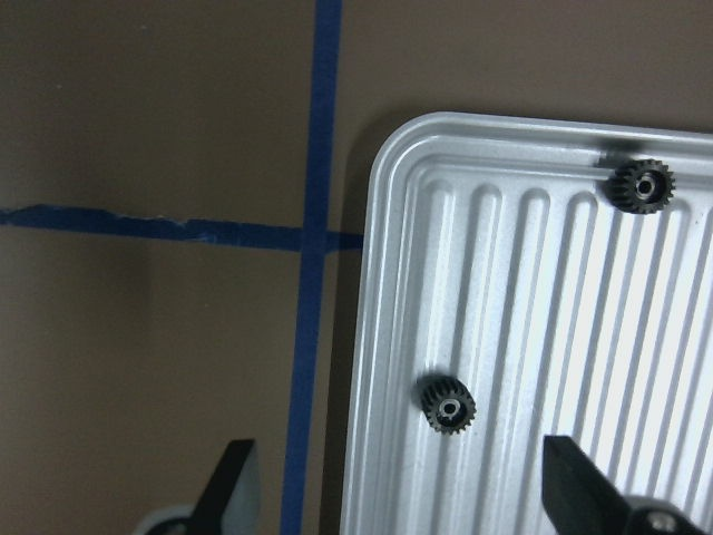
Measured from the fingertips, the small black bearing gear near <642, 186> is 14.4 cm away.
